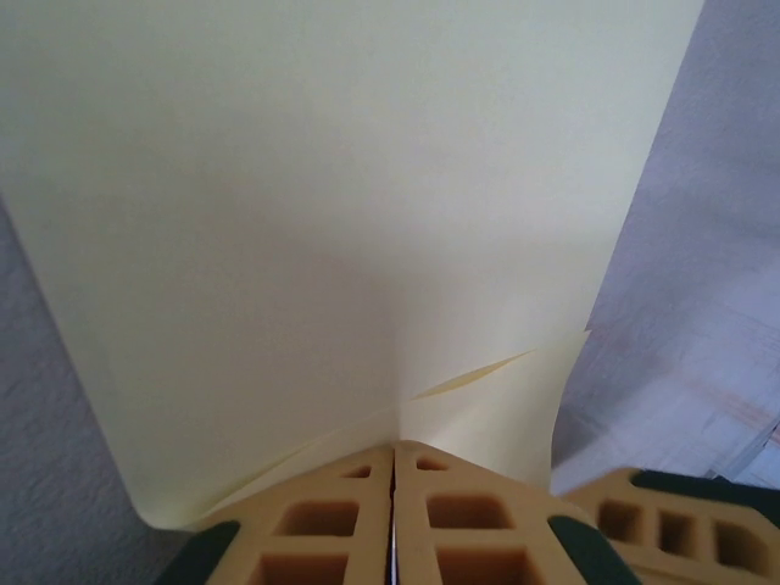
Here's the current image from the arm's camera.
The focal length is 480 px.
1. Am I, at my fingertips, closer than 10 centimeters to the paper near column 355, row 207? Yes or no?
yes
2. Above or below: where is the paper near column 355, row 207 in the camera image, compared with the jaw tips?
above
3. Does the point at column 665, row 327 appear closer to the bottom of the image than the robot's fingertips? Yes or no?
no
